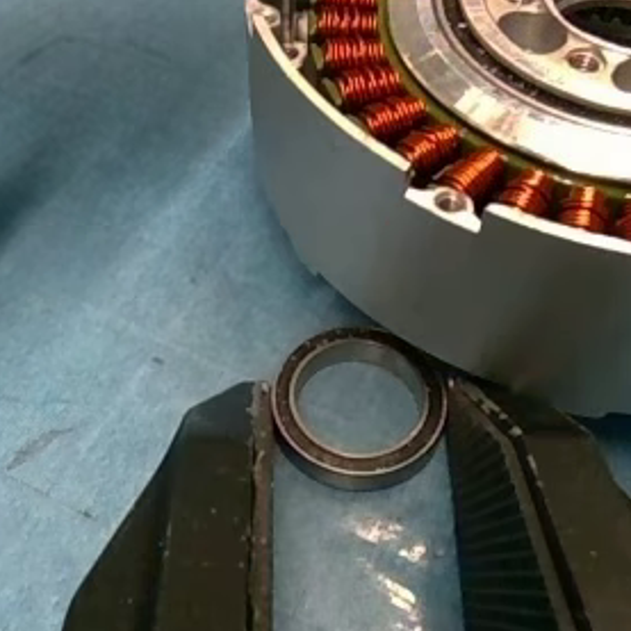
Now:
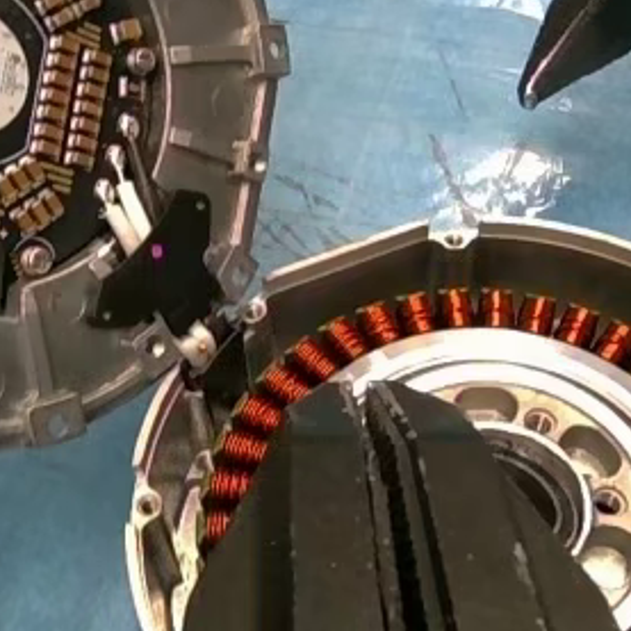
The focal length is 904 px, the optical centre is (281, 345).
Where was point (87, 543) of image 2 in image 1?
[174, 114]
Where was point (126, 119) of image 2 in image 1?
out of view
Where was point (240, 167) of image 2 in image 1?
out of view
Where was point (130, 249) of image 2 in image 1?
out of view
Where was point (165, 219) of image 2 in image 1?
out of view
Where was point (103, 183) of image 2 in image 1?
out of view
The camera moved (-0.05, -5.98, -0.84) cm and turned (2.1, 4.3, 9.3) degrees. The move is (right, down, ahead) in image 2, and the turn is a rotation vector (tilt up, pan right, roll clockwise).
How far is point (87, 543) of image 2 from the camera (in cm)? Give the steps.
Match in image 1: (174, 114)
Lens distortion: small
With the camera's turn undone = (174, 114) rotated by (-2.1, -4.3, -9.3) degrees = (72, 172)
Disparity in y = 172 - 543 = -371 px
Pixels from centre = 172 - 345 = -173 px
Depth = (focal length * move down - pixels from centre * move ahead) / disparity = (904 * (-5.98) - (-173) * (-0.84)) / (-371) = (-5405.92 - 145.32) / (-371) = -5551.24 / (-371) = 15.0 cm
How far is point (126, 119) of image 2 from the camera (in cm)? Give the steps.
Match in image 1: out of view, so can't triangulate
Depth: about 12.4 cm
